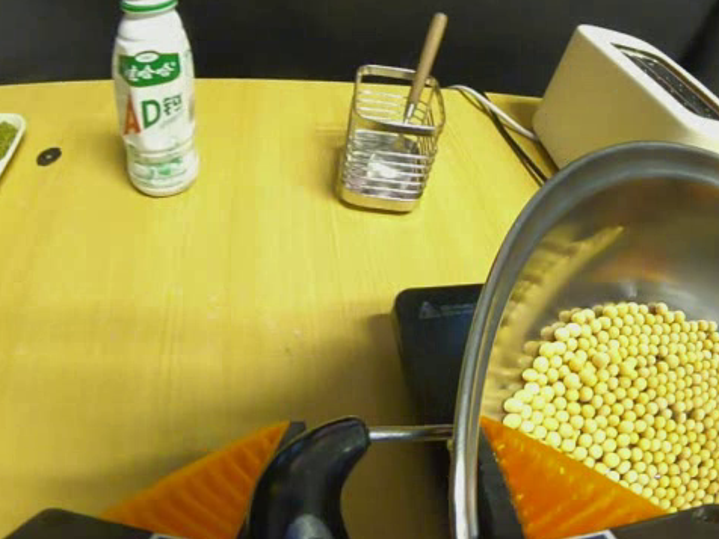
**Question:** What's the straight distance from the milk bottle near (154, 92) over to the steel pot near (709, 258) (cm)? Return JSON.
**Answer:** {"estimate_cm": 38.5}

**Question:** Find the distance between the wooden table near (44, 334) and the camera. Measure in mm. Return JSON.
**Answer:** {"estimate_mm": 294}

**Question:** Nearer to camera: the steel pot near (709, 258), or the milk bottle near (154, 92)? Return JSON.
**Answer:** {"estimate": "steel pot"}

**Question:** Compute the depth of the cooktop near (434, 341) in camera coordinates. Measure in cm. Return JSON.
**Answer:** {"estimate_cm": 28.7}

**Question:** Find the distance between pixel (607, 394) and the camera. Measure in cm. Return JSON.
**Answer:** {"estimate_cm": 18.7}

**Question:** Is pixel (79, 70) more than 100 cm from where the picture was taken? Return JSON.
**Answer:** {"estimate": false}

